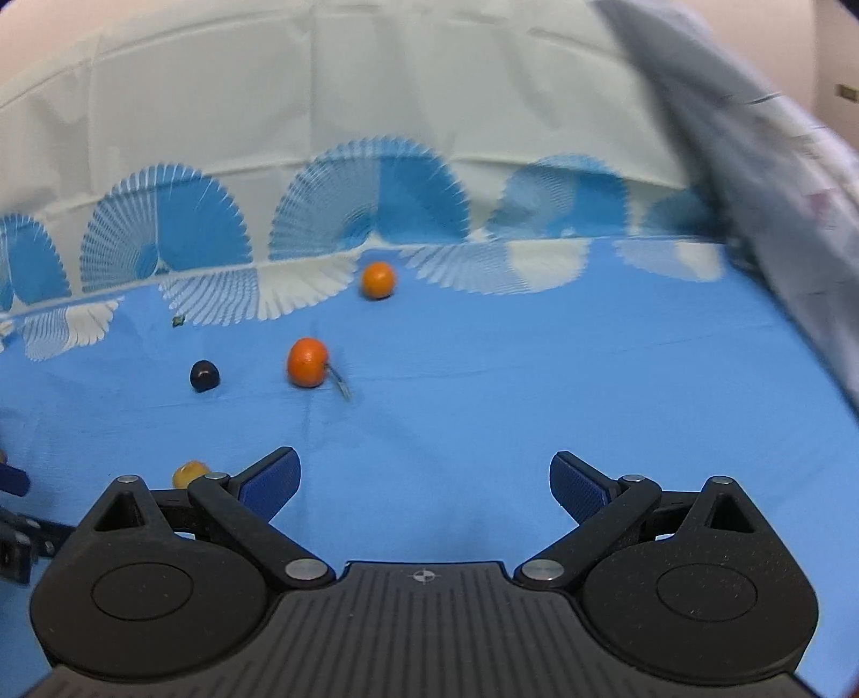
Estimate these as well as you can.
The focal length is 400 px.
gripper aperture needed for the orange at [308, 355]?
1. 1.3 in
2. 0.8 in
1
Give the depth of the orange at [308, 355] relative to the camera.
1. 11.9 in
2. 5.7 in
1
